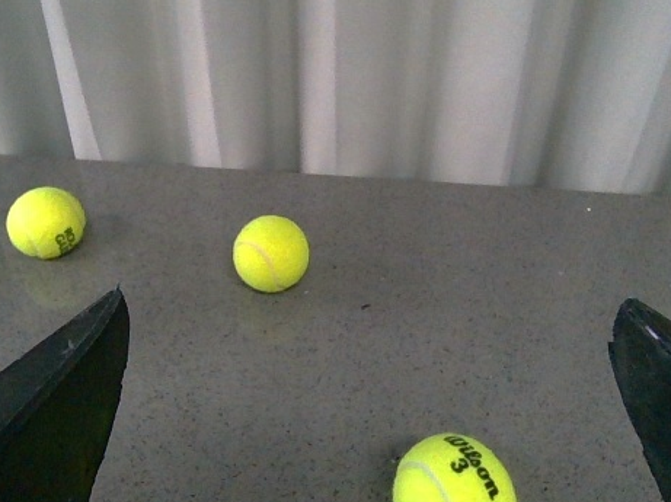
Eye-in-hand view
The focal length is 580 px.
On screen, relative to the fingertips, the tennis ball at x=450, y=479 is lower.
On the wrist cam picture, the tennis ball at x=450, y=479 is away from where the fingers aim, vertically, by 219 mm down.
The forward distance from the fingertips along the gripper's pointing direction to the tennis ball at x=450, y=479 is 109 mm.
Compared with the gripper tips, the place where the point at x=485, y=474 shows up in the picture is lower.
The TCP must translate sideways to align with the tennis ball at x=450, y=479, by 64 mm right.
